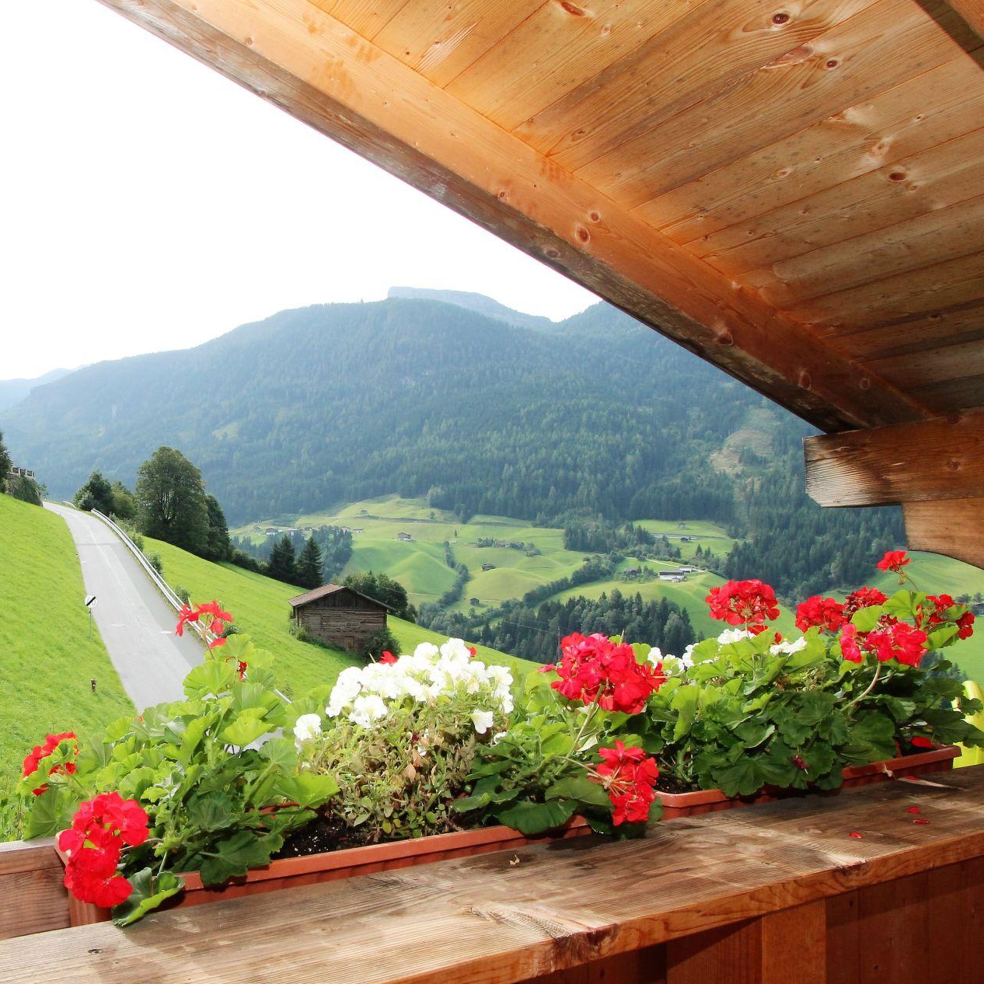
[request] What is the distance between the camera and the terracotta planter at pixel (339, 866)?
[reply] 5 feet
